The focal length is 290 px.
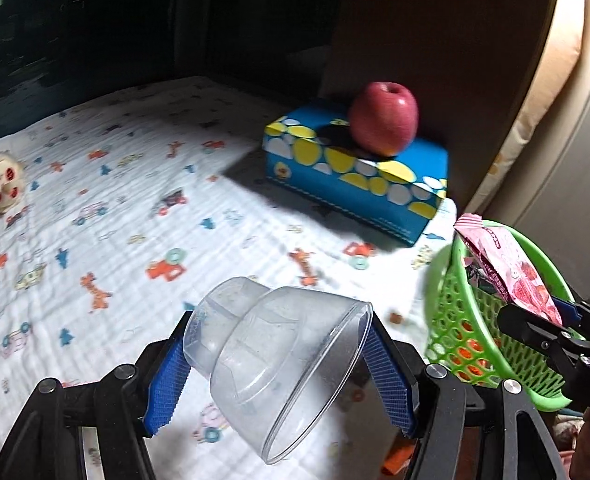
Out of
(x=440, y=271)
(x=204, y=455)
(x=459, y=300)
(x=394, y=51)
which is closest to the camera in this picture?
(x=204, y=455)

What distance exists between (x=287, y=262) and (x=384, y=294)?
0.351ft

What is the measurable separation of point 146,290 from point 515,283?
30.3 cm

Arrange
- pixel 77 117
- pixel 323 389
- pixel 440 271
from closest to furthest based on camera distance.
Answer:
pixel 323 389 < pixel 440 271 < pixel 77 117

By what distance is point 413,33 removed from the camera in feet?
0.999

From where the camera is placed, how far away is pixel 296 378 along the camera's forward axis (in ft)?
0.224

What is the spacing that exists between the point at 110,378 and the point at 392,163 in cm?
31.8

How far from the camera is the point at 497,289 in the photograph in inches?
5.68

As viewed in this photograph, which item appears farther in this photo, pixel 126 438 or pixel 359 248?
pixel 359 248

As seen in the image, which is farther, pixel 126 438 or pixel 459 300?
pixel 459 300

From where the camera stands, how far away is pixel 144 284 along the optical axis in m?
0.248

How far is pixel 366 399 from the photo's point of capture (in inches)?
8.14

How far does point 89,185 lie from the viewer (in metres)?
0.326

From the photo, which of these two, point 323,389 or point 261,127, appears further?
point 261,127

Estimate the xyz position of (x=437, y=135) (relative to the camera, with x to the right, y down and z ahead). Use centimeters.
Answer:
(22.0, -15.9, 37.8)

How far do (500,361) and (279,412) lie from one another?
22.7 centimetres

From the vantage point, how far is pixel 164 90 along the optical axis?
0.563 meters

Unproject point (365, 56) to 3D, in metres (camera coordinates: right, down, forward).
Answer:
(0.112, -0.281, 0.366)

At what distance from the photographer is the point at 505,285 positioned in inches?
5.48

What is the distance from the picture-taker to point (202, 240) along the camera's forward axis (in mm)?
299

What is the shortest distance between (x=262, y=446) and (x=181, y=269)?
0.748ft

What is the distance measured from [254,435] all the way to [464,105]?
445mm

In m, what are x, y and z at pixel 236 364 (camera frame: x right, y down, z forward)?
(-0.017, 0.036, 0.077)
